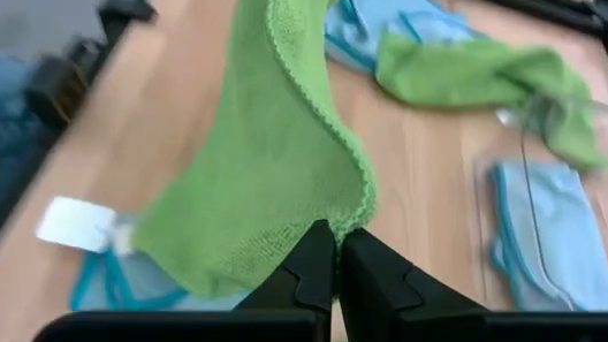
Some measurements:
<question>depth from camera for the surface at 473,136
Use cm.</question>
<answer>The depth is 47.2 cm.</answer>
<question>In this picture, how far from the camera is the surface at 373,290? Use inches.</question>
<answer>It's 2.7 in away.</answer>
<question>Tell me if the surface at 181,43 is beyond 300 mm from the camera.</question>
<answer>yes</answer>
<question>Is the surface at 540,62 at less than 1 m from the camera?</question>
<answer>yes</answer>
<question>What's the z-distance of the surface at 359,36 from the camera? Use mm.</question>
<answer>Estimated at 486 mm.</answer>
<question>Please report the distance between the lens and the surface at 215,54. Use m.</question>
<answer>It's about 0.436 m away.</answer>
